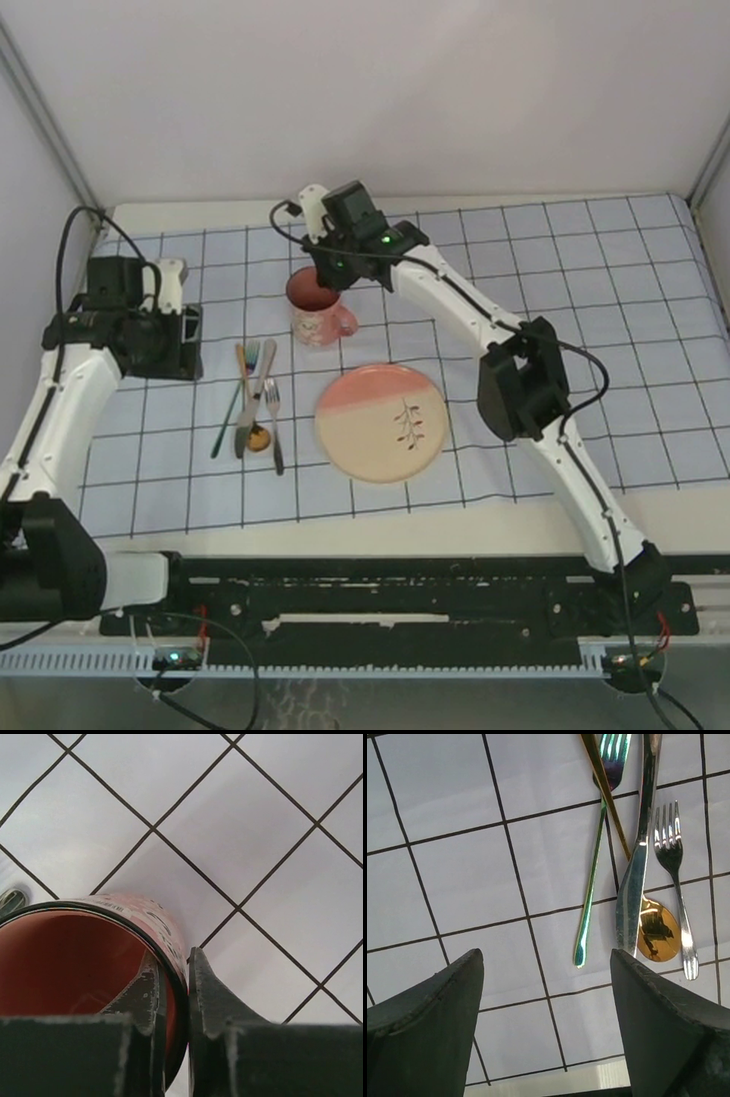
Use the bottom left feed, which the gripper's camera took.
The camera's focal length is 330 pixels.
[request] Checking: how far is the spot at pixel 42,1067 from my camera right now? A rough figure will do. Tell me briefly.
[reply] Estimated at 3 centimeters.
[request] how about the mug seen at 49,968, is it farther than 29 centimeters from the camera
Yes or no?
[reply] No
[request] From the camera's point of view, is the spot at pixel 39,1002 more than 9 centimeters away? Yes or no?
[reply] Yes
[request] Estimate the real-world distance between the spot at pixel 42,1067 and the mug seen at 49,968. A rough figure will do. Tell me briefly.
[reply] Roughly 13 centimeters.
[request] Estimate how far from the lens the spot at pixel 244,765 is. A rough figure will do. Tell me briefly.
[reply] The spot at pixel 244,765 sits about 23 centimeters away.
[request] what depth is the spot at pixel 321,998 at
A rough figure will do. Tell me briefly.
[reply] Roughly 23 centimeters.
